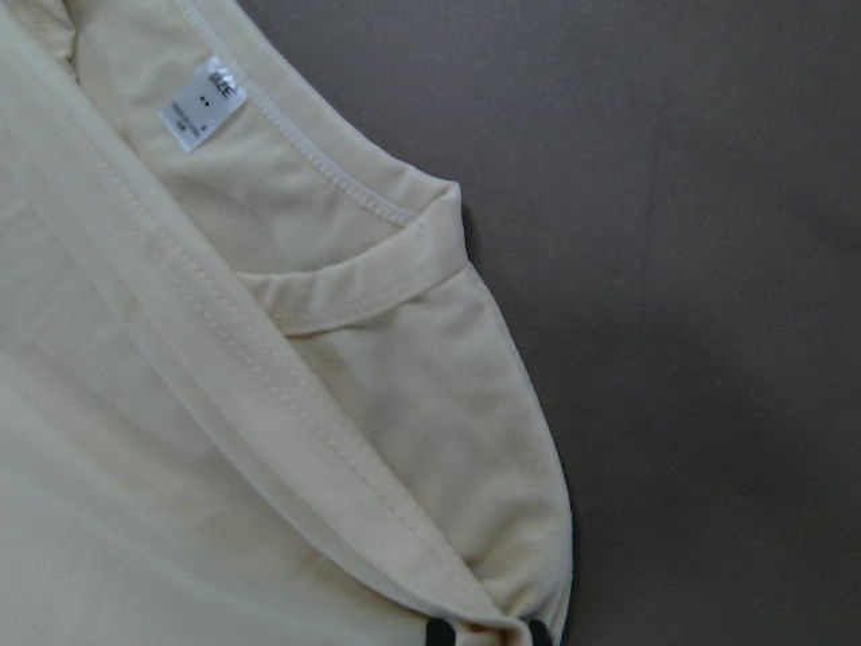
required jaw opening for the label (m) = 0.026
